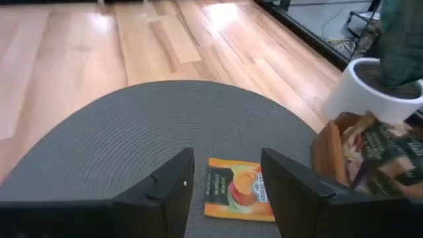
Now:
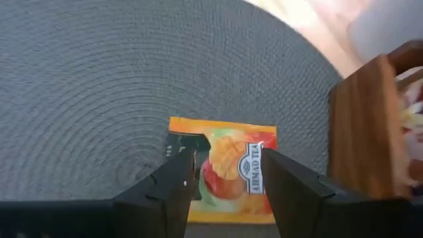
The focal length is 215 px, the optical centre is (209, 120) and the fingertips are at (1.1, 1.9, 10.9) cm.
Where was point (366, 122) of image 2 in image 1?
[328, 159]
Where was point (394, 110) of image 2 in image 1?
[340, 150]
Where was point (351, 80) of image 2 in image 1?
[320, 136]
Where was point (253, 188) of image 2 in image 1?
[261, 199]
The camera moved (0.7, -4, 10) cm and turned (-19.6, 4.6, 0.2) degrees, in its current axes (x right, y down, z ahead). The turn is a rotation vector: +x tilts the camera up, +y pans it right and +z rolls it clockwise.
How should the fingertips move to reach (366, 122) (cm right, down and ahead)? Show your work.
Match in image 1: (328, 159)
Lens distortion: small
Corrected for the turn = (328, 159) rotated by (19.6, -4.6, -0.2) degrees = (306, 84)
Disparity in x = 306 - 366 = -60 px
Pixels from centre = 306 - 209 = 97 px
Depth = (focal length × move right - pixels from centre × move ahead) / disparity = (215 × 0.7 - 97 × 10) / (-60) = (150.5 - 970) / (-60) = -819.5 / (-60) = 13.7 cm
Right of the camera = (x - centre x) × depth / focal length = (366 - 209) × 13.7 / 215 = 10.0 cm
Down from the camera = (y - centre y) × depth / focal length = (122 - 120) × 13.7 / 215 = 0.1 cm
From the fingertips = (right, down, depth) - fingertips = (10.0, 0.1, 13.7) - (1.1, 1.9, 10.9) = (8.9, -1.8, 2.8) cm
Between the fingers? no
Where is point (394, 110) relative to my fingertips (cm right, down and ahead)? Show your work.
Match in image 1: (340, 150)
Lens distortion: small
Corrected for the turn = (340, 150) rotated by (19.6, -4.6, -0.2) degrees = (319, 75)
Disparity in x = 319 - 394 = -75 px
Pixels from centre = 319 - 209 = 110 px
Depth = (focal length × move right - pixels from centre × move ahead) / disparity = (215 × 0.7 - 110 × 10) / (-75) = (150.5 - 1100) / (-75) = -949.5 / (-75) = 12.7 cm
Right of the camera ≈ 11.1 cm
Down from the camera ≈ -0.6 cm
From the fingertips = (right, down, depth) - fingertips = (11.1, -0.6, 12.7) - (1.1, 1.9, 10.9) = (10.0, -2.5, 1.8) cm
Between the fingers? no
